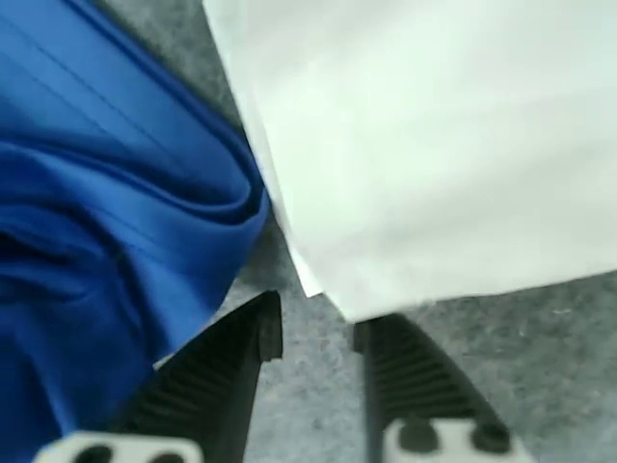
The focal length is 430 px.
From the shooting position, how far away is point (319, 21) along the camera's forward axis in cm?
8.8

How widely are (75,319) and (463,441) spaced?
8.1 centimetres

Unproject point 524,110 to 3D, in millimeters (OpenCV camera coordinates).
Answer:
(49, -28, 99)

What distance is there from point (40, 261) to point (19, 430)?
0.108ft

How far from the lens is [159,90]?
0.298ft

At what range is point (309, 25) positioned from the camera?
0.290ft

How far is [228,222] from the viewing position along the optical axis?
100 mm

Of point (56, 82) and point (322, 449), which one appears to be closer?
point (56, 82)

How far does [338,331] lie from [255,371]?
3.4 centimetres

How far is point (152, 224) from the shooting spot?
97 mm

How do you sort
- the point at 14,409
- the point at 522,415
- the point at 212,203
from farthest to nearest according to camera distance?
the point at 522,415
the point at 212,203
the point at 14,409

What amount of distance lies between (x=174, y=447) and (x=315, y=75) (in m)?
0.076

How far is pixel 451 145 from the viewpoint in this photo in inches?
3.96

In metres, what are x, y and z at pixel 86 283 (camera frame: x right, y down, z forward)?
(-0.049, 0.011, 0.097)

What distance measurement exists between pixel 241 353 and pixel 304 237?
0.032 meters

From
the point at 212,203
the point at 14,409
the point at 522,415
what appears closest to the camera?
the point at 14,409

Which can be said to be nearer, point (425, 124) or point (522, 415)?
point (425, 124)

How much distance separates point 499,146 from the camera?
0.101m

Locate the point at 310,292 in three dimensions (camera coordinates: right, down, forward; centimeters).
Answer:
(0.1, 1.7, 12.5)

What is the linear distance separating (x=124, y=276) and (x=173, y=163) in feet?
0.099

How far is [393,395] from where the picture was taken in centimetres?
8.8

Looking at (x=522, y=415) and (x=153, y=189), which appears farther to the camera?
(x=522, y=415)

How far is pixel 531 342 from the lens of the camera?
0.471 ft
